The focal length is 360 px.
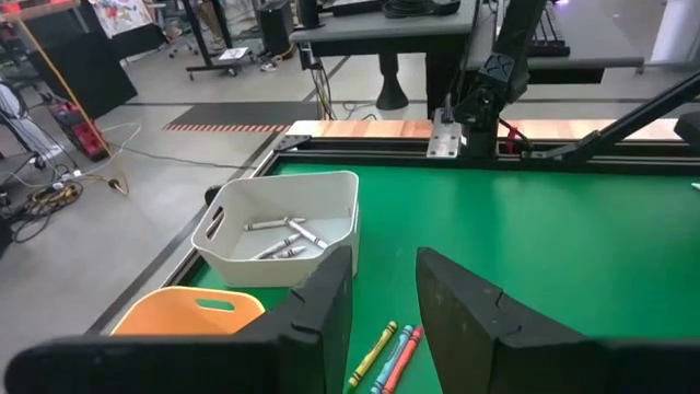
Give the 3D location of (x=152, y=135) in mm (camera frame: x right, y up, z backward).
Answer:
(-1715, 557, -3010)

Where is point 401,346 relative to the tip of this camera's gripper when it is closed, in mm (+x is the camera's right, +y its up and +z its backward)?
(39, -127, -243)

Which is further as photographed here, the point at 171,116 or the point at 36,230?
the point at 171,116

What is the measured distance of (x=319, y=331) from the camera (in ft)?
0.193

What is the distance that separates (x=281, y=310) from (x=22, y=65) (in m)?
4.570

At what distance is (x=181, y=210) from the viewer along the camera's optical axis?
2.086m

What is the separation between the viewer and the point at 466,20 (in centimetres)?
78.0

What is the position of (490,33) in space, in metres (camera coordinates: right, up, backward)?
(0.346, 0.420, -0.886)

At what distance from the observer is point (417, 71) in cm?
320.1

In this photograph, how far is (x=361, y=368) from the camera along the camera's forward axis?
341 mm

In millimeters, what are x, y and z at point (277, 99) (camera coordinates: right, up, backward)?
(-697, 928, -3249)

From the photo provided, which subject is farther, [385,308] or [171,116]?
[171,116]

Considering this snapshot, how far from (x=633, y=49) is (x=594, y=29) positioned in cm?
16.6

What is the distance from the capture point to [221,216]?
49.5 cm

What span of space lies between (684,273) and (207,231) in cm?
55.1

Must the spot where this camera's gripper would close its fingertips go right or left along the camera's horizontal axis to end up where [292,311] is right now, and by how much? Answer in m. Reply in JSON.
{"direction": "left", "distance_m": 0.021}

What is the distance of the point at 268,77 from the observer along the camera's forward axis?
12.246 ft

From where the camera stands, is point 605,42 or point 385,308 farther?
point 605,42

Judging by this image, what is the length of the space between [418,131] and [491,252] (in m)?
0.322

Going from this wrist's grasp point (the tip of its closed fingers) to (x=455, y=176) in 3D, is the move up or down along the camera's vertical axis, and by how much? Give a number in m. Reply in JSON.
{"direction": "up", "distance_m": 0.057}

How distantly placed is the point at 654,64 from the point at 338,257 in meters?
3.688

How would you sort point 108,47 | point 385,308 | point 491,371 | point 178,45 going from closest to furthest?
point 491,371 < point 385,308 < point 108,47 < point 178,45

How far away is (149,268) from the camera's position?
5.696 ft

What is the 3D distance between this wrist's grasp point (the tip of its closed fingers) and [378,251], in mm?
365

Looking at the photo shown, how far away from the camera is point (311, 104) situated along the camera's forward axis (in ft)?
10.066

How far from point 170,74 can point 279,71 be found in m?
1.534

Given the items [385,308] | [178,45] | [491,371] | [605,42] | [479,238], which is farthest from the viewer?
[178,45]
